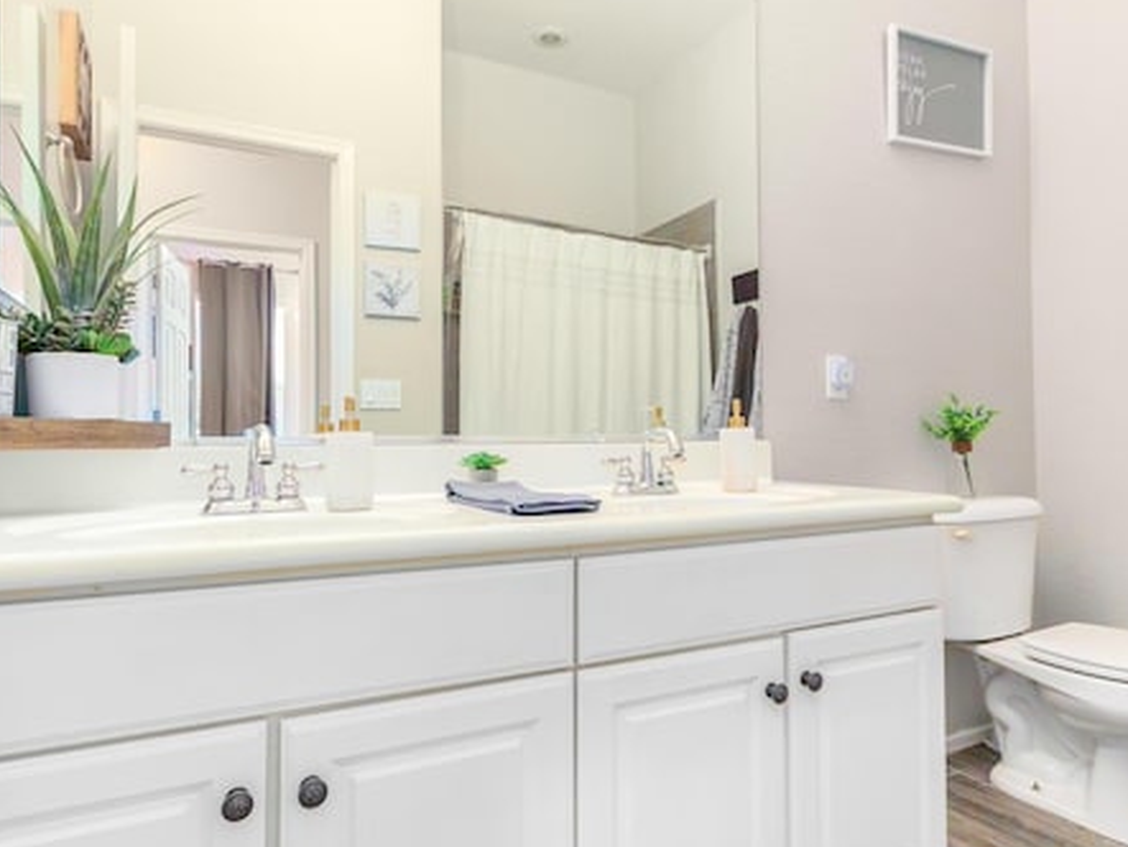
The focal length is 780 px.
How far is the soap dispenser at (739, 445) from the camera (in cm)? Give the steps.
Endpoints: (735, 398), (741, 492)
True span ≈ 19.8 cm
Apparent span = √((741 − 735)² + (492 − 398)²) = 94 px
Distance from the camera = focal length × true span ÷ apparent span = 780 × 19.8 ÷ 94 = 164.3 cm
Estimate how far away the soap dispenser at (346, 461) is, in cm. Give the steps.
Endpoints: (348, 395), (348, 512)
True span ≈ 19.2 cm
Apparent span = 512 − 395 = 117 px
Distance from the camera = focal length × true span ÷ apparent span = 780 × 19.2 ÷ 117 = 128.0 cm
